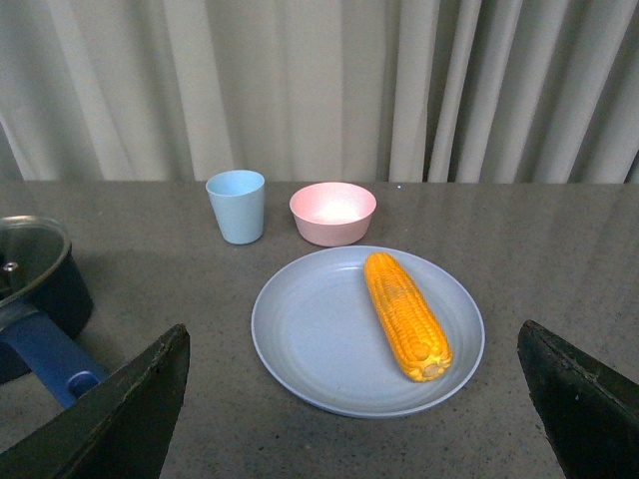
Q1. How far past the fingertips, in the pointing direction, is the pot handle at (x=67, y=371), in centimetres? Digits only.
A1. 11.2

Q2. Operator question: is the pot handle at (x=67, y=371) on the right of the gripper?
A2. No

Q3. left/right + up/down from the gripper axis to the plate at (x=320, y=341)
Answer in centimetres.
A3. 0.7 left, 21.3 down

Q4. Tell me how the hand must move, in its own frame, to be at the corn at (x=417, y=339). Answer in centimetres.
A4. 7.5 right, 17.1 down, 17.7 forward

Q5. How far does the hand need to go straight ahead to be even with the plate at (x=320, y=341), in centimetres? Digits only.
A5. 21.8

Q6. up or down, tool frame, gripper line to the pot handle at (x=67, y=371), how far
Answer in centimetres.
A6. 14.0 down

